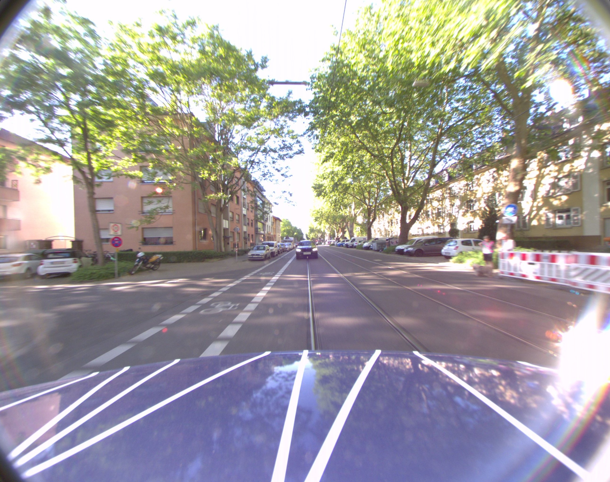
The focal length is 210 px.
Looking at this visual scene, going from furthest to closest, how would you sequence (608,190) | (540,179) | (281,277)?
(540,179) > (608,190) > (281,277)

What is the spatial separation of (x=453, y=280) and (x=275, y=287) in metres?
6.71

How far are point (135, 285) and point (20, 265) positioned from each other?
8.30 m

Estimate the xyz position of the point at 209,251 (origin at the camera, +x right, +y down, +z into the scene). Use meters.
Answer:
(-8.86, 0.77, 19.69)

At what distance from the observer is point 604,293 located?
17.1 ft

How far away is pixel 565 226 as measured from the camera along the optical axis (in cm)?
1897

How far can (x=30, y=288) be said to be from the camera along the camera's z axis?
32.9 feet

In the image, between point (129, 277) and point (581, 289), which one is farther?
point (129, 277)

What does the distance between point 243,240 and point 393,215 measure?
4000cm

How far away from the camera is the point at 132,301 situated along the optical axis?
6.51m

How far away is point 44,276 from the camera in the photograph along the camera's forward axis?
11724 millimetres

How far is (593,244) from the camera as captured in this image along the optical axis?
1690 cm

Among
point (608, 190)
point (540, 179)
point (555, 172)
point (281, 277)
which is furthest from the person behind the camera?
point (540, 179)

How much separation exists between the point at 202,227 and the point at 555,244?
103 feet

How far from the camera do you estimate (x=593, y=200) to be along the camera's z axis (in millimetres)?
16824

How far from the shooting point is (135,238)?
1984 cm

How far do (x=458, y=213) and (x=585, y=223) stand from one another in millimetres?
14793

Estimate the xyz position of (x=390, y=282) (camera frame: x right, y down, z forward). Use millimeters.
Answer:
(3161, 1472, 7997)

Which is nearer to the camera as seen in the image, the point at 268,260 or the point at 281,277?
the point at 281,277

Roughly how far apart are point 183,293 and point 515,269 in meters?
12.3

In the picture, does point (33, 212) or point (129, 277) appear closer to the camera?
point (129, 277)

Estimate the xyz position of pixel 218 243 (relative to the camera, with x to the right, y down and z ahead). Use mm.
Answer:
(-8089, -3, 19696)

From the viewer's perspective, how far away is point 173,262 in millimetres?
17132
